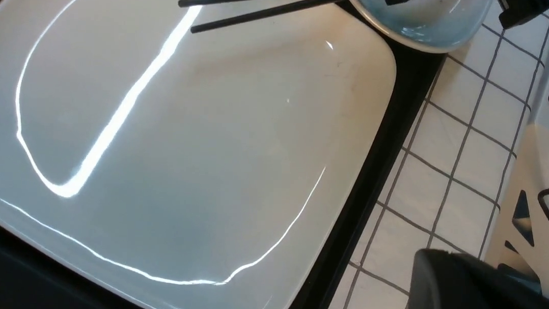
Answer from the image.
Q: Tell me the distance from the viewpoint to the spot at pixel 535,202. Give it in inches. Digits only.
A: 14.5
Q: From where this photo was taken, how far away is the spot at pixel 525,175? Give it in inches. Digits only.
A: 14.6
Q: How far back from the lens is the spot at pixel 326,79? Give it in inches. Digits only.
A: 12.9
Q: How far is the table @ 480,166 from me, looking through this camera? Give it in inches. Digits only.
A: 14.0
